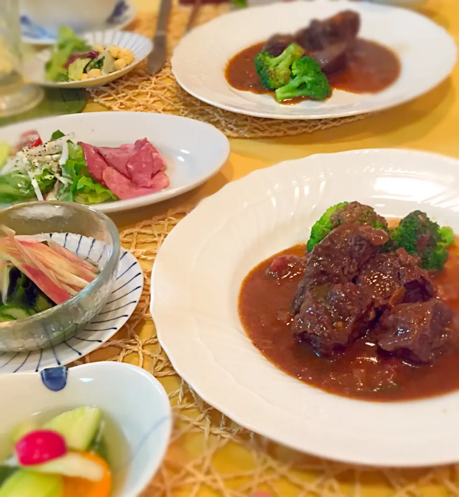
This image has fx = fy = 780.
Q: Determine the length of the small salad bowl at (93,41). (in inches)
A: 5.0 inches.
